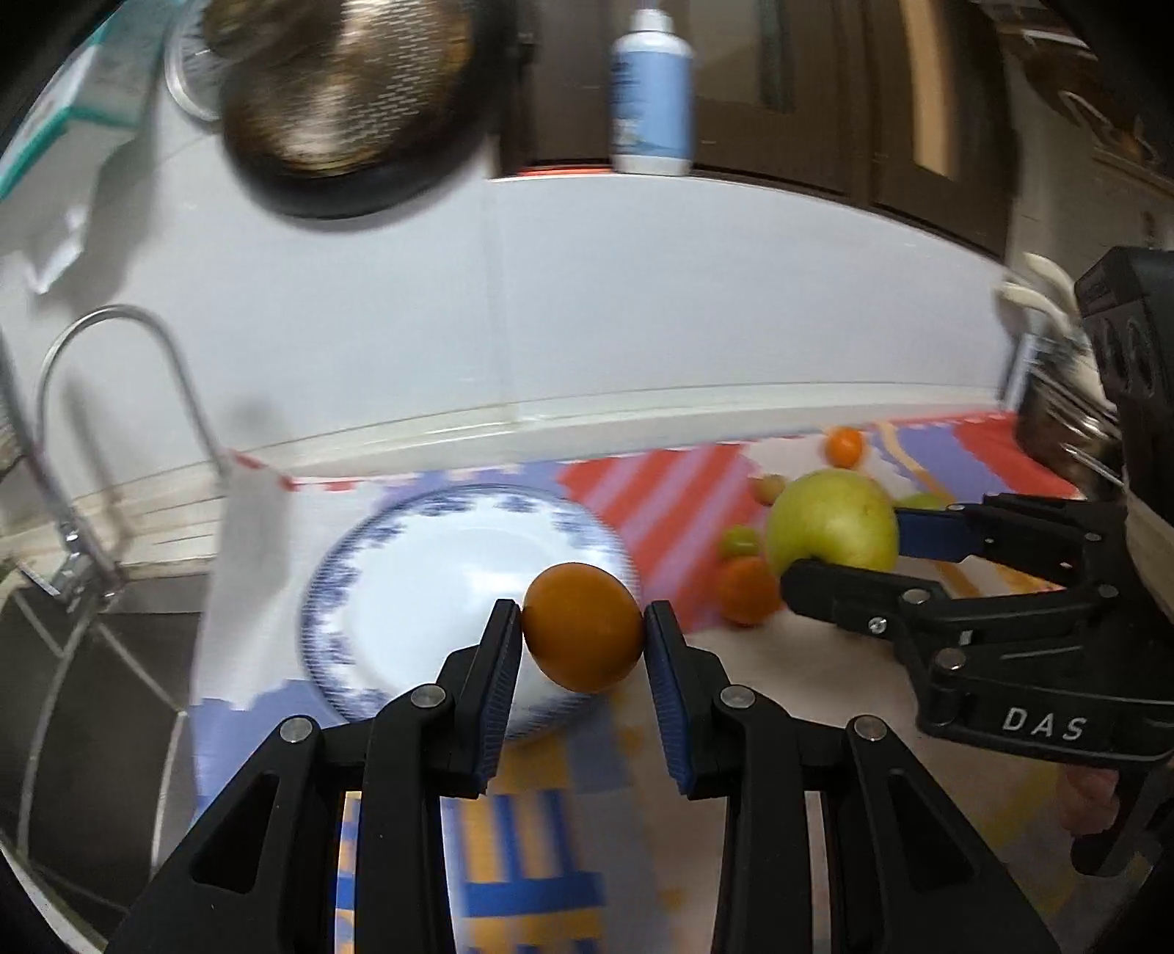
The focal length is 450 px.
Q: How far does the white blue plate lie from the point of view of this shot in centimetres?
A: 29.0 centimeters.
